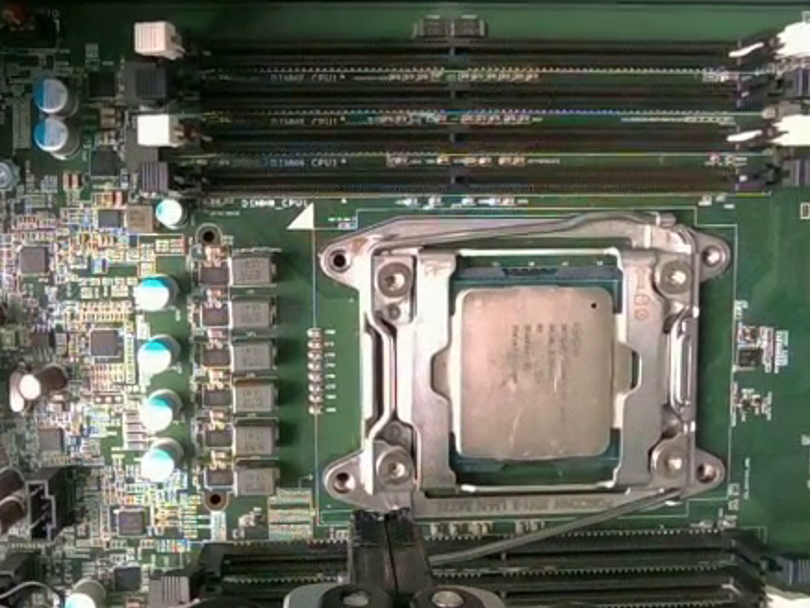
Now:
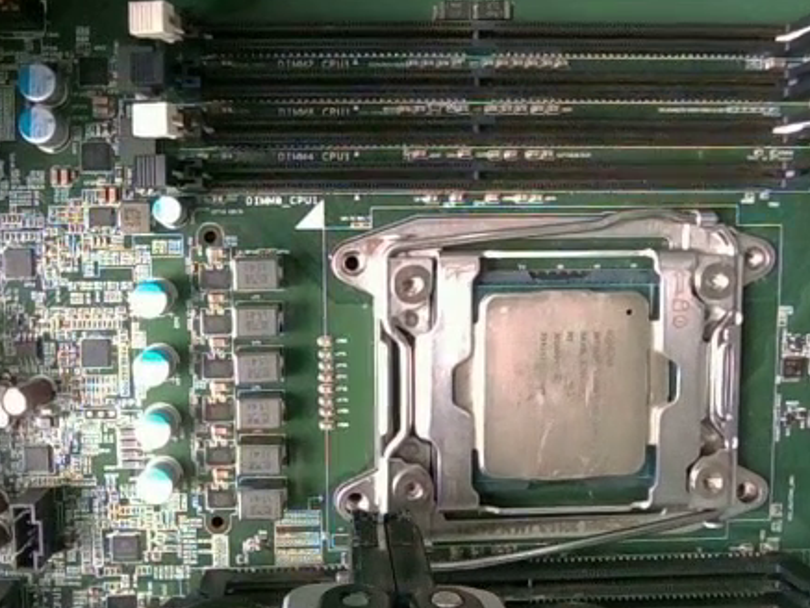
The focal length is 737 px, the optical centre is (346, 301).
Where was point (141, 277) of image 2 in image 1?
[146, 273]
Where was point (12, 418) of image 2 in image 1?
[27, 402]
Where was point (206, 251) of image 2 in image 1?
[205, 249]
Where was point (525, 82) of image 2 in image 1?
[498, 94]
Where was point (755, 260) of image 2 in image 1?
[712, 258]
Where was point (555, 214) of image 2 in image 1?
[525, 215]
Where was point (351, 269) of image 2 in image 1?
[338, 266]
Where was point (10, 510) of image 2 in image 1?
[25, 487]
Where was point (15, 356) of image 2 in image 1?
[30, 346]
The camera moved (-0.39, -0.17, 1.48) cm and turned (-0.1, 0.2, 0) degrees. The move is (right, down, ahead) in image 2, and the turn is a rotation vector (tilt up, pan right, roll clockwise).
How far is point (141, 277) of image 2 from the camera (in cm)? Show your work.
In image 1: (146, 273)
Lens distortion: small
Without the rotation = (146, 273) rotated by (0.1, -0.2, 0) degrees = (143, 272)
Disparity in y = 272 - 277 = -5 px, too small to triangulate
Estimated depth ≈ 16.8 cm
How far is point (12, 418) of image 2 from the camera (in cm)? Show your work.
In image 1: (27, 402)
Lens distortion: small
Without the rotation = (27, 402) rotated by (0.1, -0.2, 0) degrees = (24, 401)
Disparity in y = 401 - 418 = -17 px
Pixels from centre = 401 - 301 = 100 px
Depth = (focal length × move down - pixels from centre × move ahead) / disparity = (737 × (-0.17) - 100 × 1.48) / (-17) = (-125.29 - 148) / (-17) = -273.29 / (-17) = 16.1 cm
